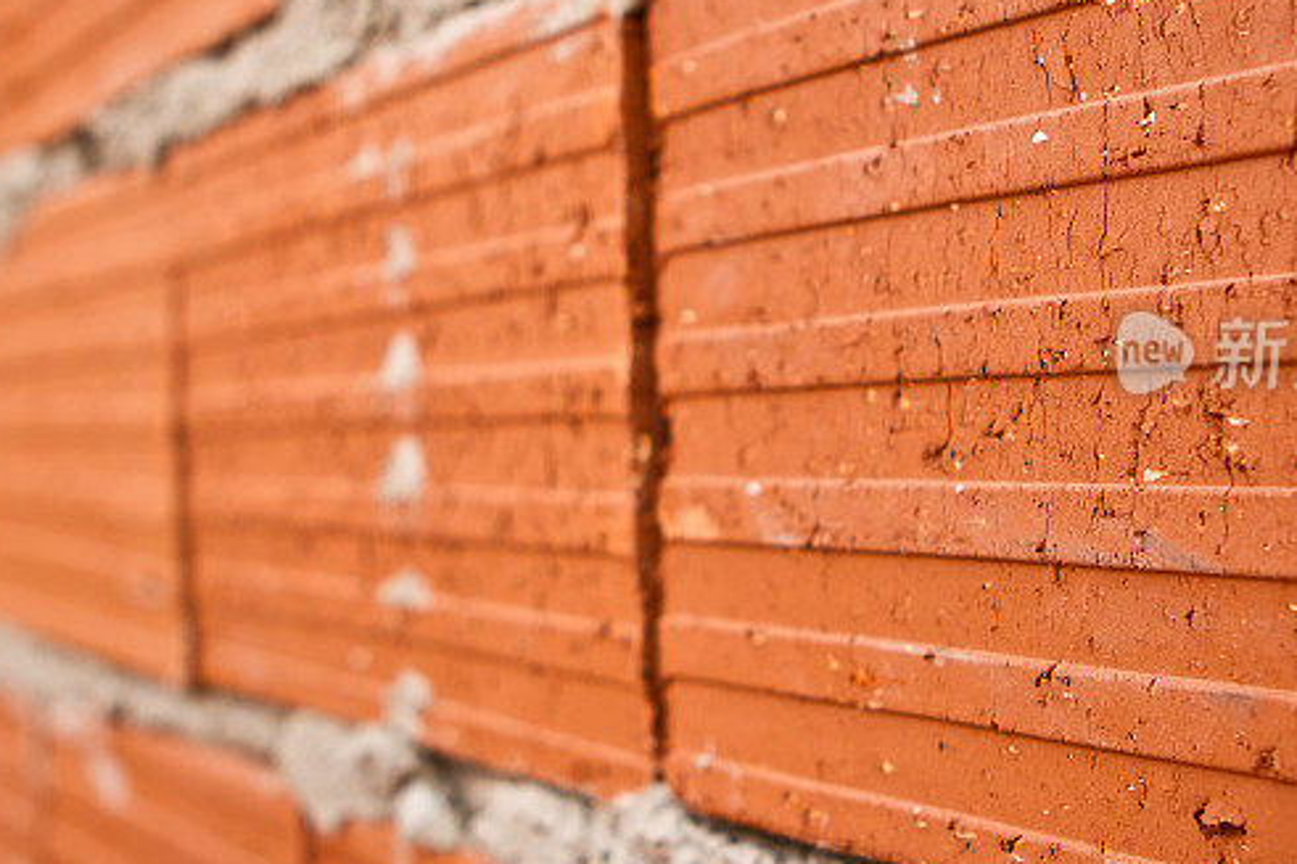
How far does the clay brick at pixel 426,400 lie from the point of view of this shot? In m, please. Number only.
0.473
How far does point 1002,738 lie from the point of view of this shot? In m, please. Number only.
0.325
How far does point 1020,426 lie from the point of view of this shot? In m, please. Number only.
0.320
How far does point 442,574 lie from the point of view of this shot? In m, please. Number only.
0.469
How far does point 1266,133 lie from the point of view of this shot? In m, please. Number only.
0.287
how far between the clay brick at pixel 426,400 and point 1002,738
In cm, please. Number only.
20.4
